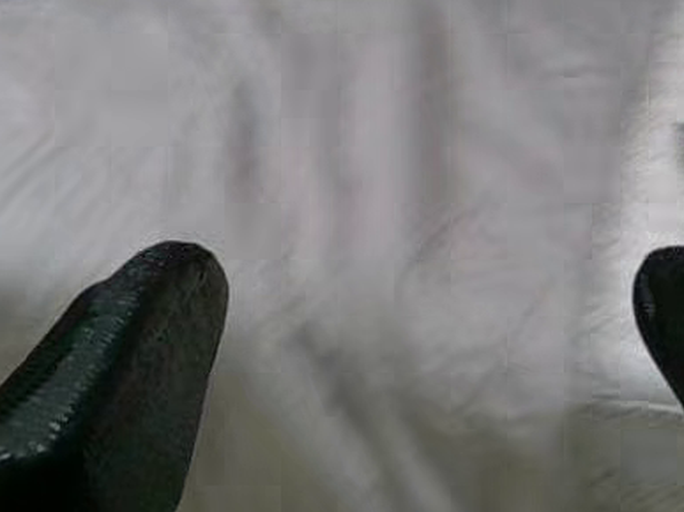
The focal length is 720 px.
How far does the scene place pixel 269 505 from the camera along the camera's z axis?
0.580 m

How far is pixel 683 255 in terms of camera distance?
3.65 inches

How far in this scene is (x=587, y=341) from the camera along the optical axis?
473mm

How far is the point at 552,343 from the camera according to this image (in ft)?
1.568

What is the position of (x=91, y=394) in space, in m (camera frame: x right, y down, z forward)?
(-0.022, 0.012, 0.066)

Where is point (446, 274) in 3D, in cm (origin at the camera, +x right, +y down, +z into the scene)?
(7.4, 1.3, 50.4)

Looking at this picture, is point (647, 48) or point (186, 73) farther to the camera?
point (186, 73)

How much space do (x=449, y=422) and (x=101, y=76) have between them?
67.5cm

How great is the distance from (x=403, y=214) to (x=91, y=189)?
348 mm

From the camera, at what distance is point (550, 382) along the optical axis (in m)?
0.467

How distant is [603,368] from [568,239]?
0.371ft

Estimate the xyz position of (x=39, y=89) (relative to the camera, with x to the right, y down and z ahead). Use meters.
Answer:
(-0.384, -0.214, 0.937)

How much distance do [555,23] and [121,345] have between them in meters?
0.857

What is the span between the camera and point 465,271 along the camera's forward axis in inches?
20.02

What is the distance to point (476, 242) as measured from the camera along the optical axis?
51.7cm

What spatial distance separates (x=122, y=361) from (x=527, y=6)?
35.91 inches

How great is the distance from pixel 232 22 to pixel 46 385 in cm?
101.3

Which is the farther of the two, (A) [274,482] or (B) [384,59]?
(B) [384,59]

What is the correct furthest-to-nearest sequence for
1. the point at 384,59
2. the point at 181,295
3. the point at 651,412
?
the point at 384,59 → the point at 651,412 → the point at 181,295

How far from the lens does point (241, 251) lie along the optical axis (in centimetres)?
52.9

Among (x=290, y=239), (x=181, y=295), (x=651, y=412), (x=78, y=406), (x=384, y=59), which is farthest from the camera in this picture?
(x=384, y=59)

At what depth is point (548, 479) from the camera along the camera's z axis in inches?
19.64

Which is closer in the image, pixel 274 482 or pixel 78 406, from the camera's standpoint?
pixel 78 406
